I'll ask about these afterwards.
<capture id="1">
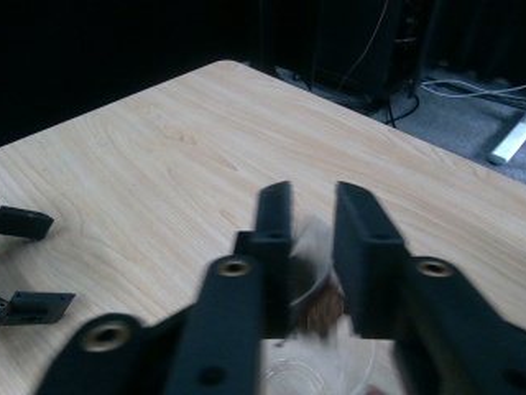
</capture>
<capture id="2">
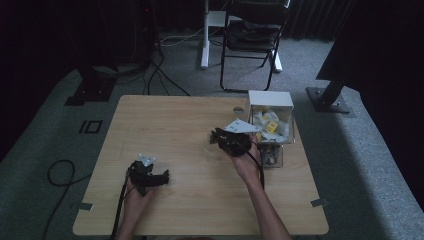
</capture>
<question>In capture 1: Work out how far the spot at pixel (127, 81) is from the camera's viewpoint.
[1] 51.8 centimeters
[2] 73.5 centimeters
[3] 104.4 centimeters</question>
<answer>[3]</answer>
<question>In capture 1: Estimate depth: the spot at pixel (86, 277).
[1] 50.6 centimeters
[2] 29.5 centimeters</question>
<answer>[2]</answer>
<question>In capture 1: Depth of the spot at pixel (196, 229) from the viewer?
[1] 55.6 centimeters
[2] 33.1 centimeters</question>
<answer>[2]</answer>
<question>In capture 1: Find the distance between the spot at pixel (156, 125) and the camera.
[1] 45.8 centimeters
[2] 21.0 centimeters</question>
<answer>[1]</answer>
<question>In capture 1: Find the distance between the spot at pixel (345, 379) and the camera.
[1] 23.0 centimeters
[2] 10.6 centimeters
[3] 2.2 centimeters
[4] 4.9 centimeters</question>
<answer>[1]</answer>
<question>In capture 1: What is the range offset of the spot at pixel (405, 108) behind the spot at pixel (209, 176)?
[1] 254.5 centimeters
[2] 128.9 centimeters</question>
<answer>[2]</answer>
